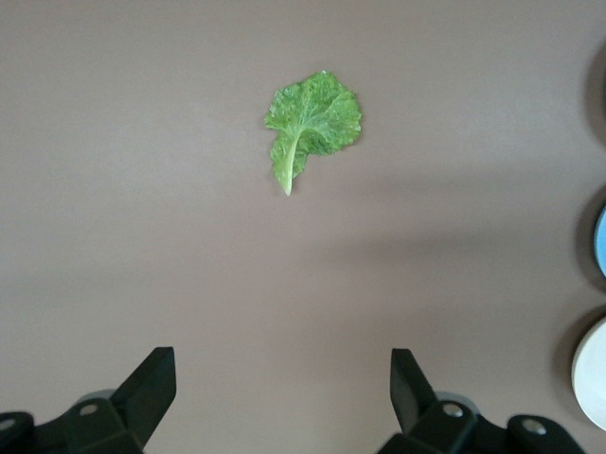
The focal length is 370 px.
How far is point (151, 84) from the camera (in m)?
0.514
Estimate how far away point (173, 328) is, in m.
0.579
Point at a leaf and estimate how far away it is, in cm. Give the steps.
Position in the image: (314, 113)
Edge pixels: (269, 154), (348, 89)
Span in the image = sqrt((348 - 269)^2 + (154 - 89)^2) = 102 px
Physical span: about 13.9 cm
Distance from the camera = focal length * physical span / span in the image = 370 * 13.9 / 102 = 50.4 cm
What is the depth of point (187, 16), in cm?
49.8
